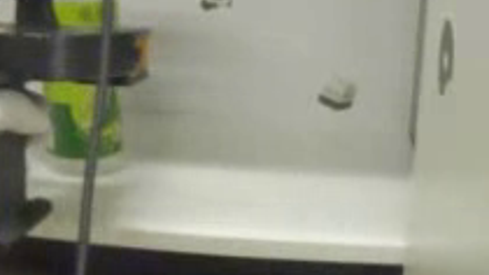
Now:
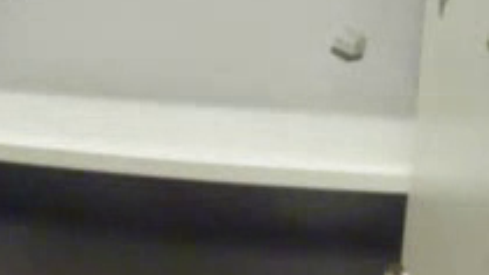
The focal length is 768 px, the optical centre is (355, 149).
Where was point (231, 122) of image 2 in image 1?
[216, 184]
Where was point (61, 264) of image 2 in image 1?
out of view
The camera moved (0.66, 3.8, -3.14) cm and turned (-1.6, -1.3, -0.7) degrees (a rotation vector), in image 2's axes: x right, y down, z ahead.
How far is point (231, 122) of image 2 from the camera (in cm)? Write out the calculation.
In image 1: (216, 184)
Lens distortion: too large to triangulate
Estimated depth ≈ 60.9 cm
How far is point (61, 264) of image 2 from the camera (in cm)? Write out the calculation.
In image 1: out of view, so can't triangulate
Estimated depth ≈ 79.0 cm
